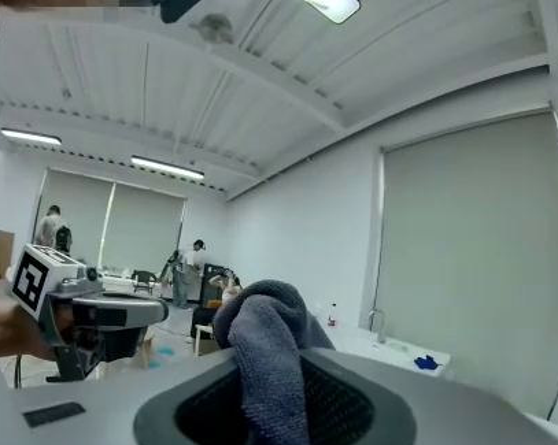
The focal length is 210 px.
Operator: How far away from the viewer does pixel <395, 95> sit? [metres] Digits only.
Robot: 1.51
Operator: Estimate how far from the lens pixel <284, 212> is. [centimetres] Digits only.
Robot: 293
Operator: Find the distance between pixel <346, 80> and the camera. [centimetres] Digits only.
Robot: 158
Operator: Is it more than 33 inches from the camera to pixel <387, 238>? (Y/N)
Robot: Y
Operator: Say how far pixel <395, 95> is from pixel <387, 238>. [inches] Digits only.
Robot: 50
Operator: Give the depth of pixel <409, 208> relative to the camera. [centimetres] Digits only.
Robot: 160
